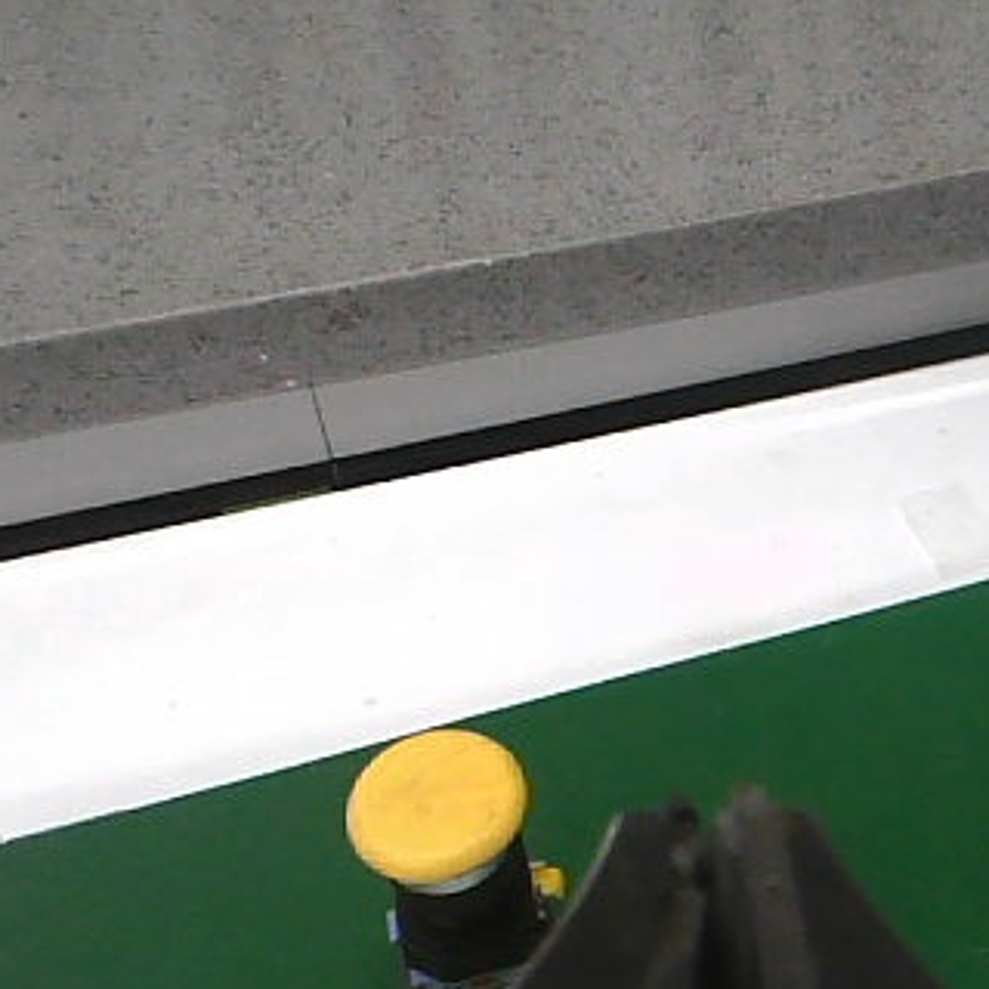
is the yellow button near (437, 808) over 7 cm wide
No.

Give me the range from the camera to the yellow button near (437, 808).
Around 29.8 cm.

